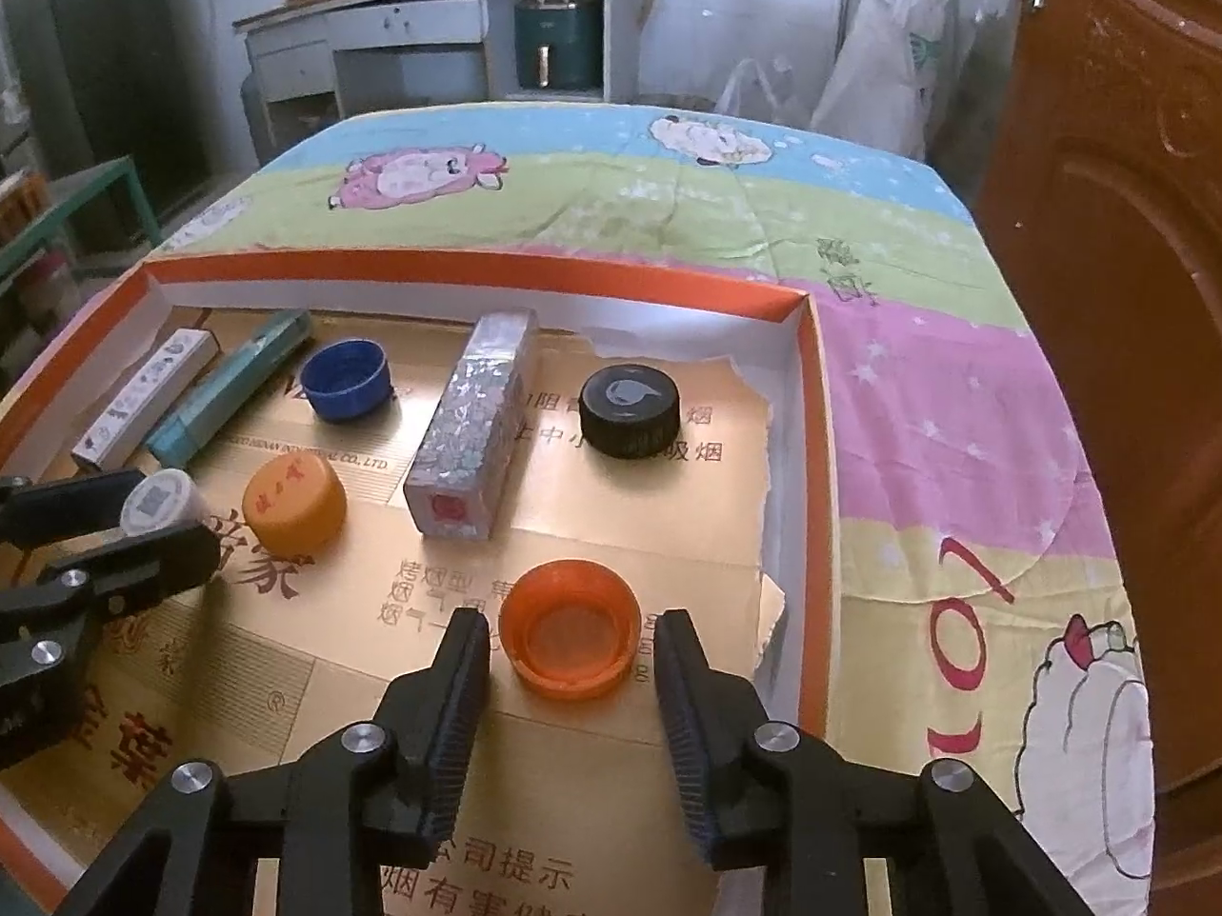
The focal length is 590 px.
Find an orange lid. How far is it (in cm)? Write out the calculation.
Location: (568, 622)
Edges: (569, 559), (569, 699)
Size in the image = 699 - 559 = 140 px
Actual size ≈ 3.1 cm
Distance = focal length × actual size / size in the image = 590 × 3.1 / 140 = 13.1 cm
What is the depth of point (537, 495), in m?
0.16
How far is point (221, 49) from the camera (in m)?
1.69
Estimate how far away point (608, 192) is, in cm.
29.3
